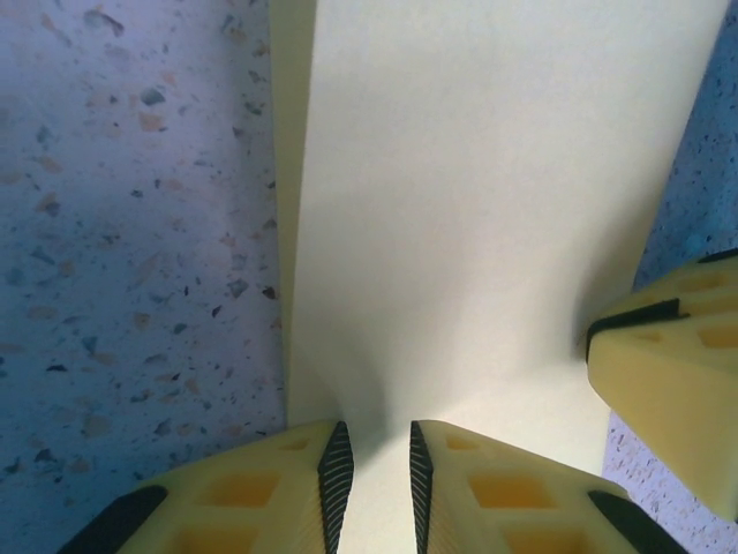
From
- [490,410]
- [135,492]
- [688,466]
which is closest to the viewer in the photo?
[135,492]

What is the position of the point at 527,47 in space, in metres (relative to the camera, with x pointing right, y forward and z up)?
(0.033, 0.092, 0.047)

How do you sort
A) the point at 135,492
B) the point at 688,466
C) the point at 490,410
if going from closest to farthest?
the point at 135,492 < the point at 688,466 < the point at 490,410

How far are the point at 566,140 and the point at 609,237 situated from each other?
0.104 ft

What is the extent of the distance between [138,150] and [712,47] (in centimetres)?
15.0

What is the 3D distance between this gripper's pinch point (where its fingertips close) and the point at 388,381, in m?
0.013

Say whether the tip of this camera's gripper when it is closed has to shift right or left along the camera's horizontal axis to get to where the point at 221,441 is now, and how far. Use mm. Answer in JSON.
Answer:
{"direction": "left", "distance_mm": 28}

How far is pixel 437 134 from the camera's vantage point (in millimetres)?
86

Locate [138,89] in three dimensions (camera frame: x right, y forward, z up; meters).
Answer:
(-0.033, 0.065, 0.027)

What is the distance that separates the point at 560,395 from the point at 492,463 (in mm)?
64

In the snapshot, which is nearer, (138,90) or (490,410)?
(138,90)

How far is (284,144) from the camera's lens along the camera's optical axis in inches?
2.94

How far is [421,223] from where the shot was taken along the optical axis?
0.291 feet

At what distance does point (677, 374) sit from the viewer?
0.292 feet

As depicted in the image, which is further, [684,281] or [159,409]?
[684,281]

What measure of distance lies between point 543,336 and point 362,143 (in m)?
0.069

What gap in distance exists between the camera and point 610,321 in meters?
0.113

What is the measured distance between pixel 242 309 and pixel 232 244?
0.038ft

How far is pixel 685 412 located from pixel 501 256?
0.048 meters

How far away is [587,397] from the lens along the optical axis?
0.425 feet

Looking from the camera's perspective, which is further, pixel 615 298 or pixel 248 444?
pixel 615 298

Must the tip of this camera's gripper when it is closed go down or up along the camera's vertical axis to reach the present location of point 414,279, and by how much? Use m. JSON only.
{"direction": "up", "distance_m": 0.034}

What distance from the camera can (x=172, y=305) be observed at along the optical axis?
7.2cm

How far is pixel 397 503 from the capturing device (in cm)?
10.3

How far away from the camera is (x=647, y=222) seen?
128 mm

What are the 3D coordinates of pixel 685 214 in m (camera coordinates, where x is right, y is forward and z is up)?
(0.098, 0.137, 0.019)

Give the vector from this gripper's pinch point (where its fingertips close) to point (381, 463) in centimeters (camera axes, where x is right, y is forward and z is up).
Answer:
(0.1, 0.5, -0.7)
